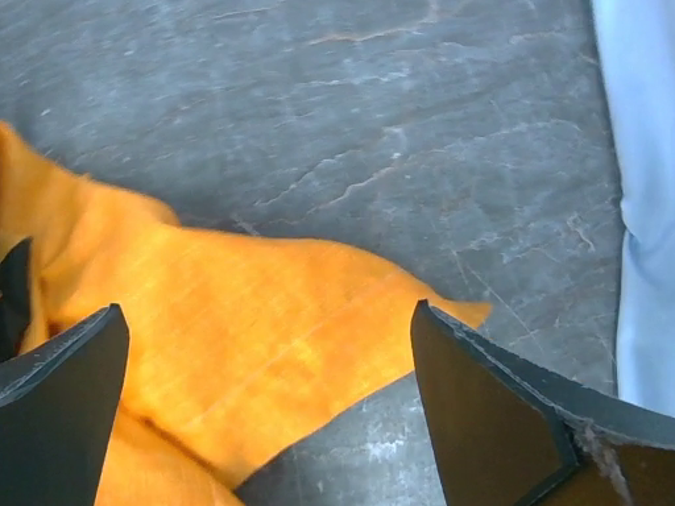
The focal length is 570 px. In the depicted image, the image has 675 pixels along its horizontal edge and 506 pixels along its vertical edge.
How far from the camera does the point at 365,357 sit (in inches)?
11.04

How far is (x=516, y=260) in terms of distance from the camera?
334 mm

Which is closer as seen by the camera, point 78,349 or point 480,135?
point 78,349

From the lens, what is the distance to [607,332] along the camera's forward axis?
12.96 inches

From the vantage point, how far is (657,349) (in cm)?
32.1

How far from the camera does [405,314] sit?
28.1 centimetres

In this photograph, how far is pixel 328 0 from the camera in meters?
0.357

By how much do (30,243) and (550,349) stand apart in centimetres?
28.0

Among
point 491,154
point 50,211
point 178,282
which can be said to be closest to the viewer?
point 178,282

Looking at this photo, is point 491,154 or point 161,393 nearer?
point 161,393

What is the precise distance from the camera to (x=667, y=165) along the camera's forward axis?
320mm

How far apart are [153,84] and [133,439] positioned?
214 mm

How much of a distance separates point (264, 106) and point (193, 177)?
0.061 m

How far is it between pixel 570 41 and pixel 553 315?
16.4cm

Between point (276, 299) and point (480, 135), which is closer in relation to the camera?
point (276, 299)

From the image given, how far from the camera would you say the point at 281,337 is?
26.9 cm

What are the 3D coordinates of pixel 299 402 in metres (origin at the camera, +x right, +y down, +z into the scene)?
(-0.019, 0.072, 0.273)

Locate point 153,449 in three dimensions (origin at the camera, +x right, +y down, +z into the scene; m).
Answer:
(-0.083, 0.089, 0.248)

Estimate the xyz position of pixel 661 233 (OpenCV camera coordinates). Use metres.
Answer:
(0.173, -0.010, 0.327)

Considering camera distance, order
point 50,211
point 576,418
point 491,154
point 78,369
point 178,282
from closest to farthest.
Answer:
point 576,418 < point 78,369 < point 178,282 < point 50,211 < point 491,154

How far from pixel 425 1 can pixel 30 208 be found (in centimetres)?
26.2

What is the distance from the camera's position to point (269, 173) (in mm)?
338

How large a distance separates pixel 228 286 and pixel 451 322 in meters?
0.147
